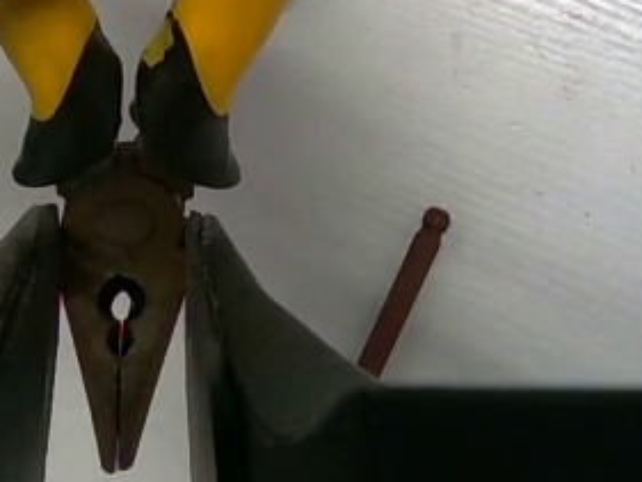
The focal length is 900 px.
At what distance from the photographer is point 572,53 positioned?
0.882ft

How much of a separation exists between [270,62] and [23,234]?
0.173m

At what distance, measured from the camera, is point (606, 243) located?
276mm

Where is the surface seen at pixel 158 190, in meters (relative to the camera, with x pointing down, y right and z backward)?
(-0.007, -0.024, -0.130)

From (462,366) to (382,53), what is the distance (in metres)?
0.099

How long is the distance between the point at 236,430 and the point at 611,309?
23.3 centimetres

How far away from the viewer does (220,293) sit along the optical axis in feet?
0.349

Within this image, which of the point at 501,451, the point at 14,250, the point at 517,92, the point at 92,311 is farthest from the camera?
the point at 517,92

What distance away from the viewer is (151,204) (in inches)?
5.17

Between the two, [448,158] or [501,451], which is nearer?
[501,451]

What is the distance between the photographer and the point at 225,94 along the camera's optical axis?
119 mm

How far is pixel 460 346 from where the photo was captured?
28.8 cm

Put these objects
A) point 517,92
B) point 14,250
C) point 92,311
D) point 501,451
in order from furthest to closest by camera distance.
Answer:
1. point 517,92
2. point 92,311
3. point 14,250
4. point 501,451

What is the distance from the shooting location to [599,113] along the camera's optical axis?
27.0 centimetres

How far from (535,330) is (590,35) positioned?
0.287 feet

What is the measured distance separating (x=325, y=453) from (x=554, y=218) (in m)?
0.242

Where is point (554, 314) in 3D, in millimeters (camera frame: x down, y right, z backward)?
(20, 67, -282)

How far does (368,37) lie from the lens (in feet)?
0.913

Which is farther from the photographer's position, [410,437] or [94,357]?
[94,357]

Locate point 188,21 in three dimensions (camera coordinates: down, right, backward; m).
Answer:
(-0.029, -0.017, -0.114)

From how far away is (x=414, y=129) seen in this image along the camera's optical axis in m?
0.280

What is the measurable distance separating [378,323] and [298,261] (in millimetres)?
31

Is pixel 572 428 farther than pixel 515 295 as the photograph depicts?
No
